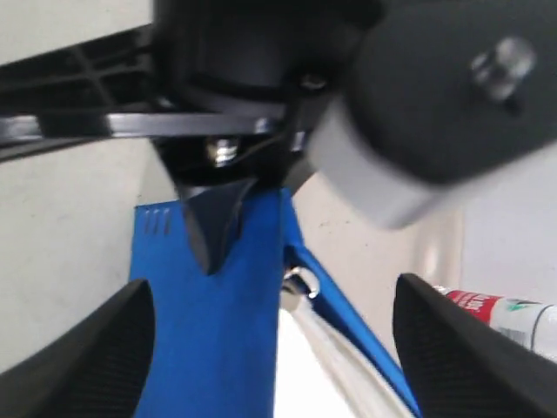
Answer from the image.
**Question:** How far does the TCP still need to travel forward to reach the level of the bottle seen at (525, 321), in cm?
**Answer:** 17.5 cm

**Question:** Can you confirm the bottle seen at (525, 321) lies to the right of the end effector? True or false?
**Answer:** true

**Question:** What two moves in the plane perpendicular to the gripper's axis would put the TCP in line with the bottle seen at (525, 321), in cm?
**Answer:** right 19.5 cm / down 14.0 cm

